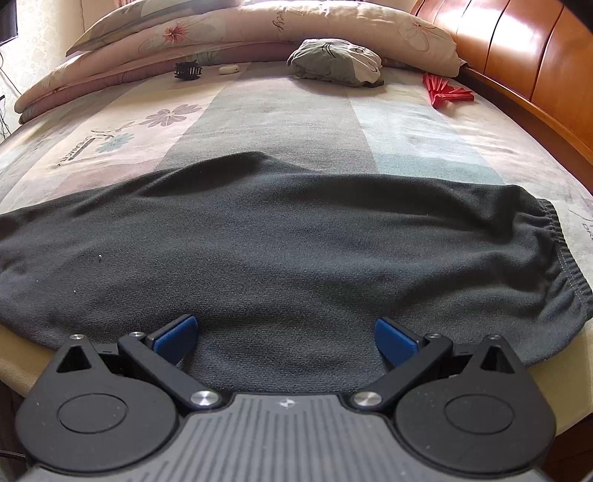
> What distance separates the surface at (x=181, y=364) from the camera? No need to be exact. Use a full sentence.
The distance from the camera to the surface at (x=181, y=364) is 5 inches.
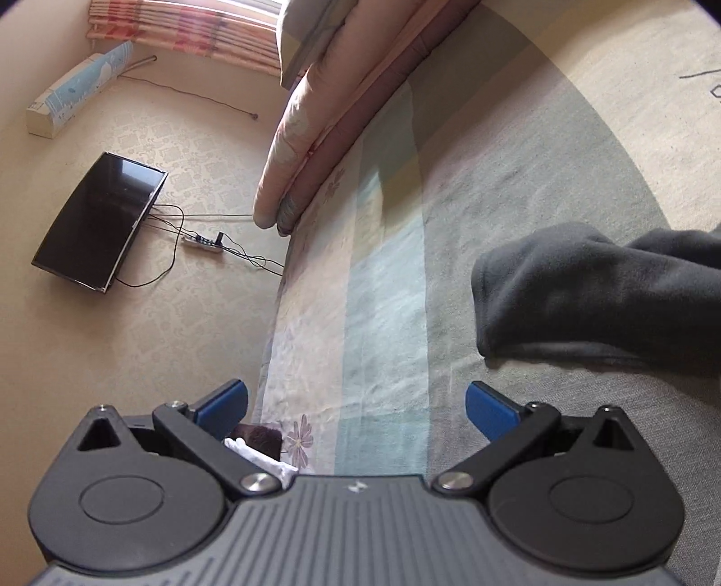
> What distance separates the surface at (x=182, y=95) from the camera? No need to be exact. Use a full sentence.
The distance from the camera to the surface at (x=182, y=95) is 70 inches.
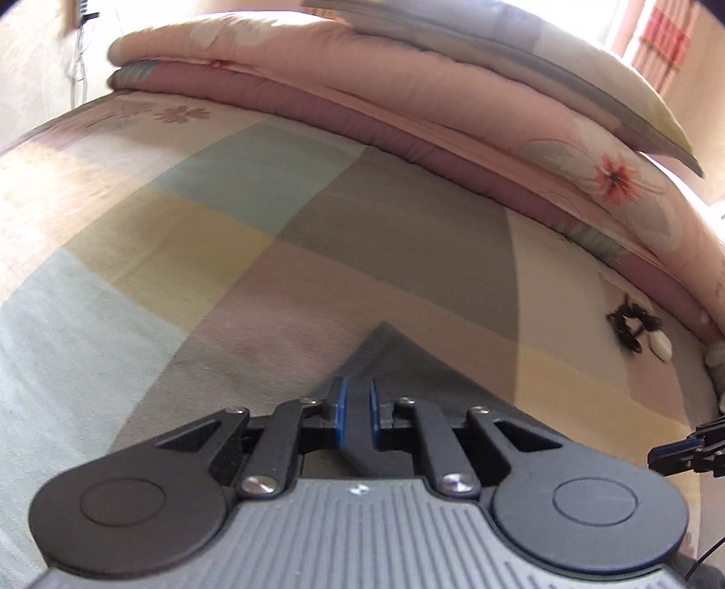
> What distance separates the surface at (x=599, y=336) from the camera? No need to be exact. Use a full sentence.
The distance from the camera to the surface at (x=599, y=336) is 12 inches.
